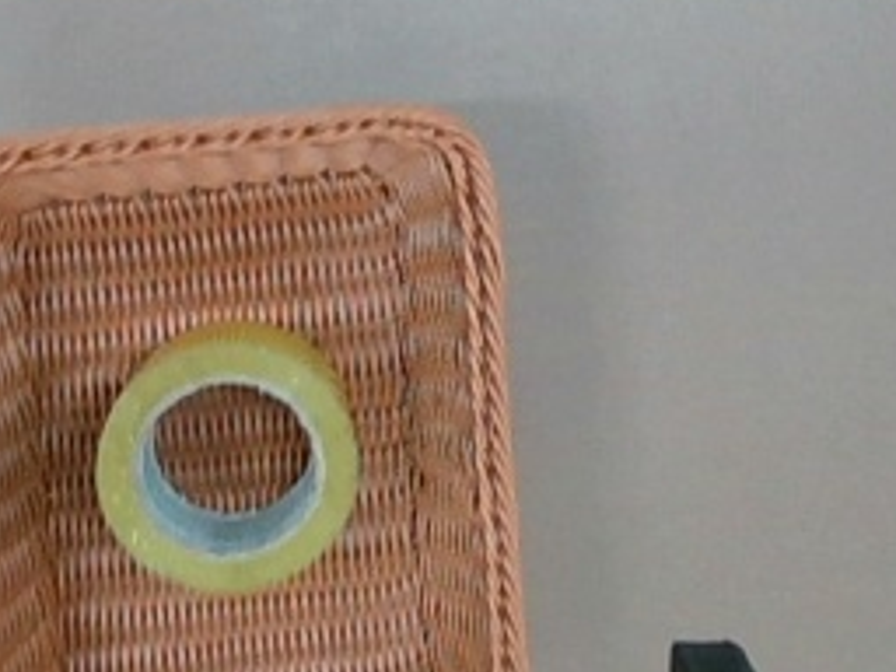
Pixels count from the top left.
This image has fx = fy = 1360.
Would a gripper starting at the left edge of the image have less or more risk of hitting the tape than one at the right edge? more
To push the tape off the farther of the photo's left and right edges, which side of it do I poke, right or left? left
